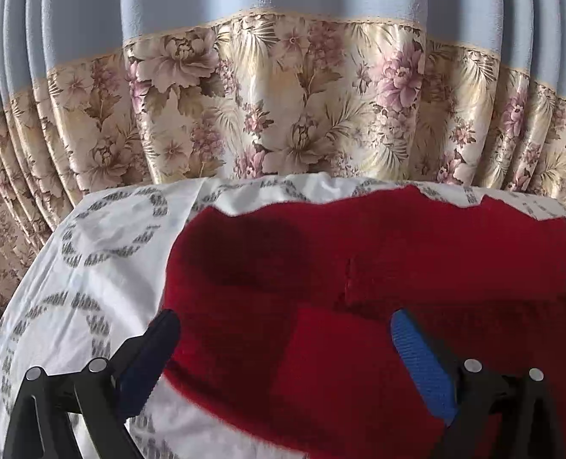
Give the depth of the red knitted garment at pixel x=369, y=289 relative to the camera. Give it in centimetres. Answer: 19.2 cm
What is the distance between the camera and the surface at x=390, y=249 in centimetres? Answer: 22.3 cm
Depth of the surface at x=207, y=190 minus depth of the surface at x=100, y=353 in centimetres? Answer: 18.0 cm
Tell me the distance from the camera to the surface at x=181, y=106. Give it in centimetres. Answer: 45.8 cm
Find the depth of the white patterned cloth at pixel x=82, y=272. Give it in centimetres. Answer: 23.0 cm
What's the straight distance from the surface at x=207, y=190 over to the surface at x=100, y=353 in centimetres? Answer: 24.4 cm
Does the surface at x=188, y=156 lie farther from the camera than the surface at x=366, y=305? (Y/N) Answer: Y
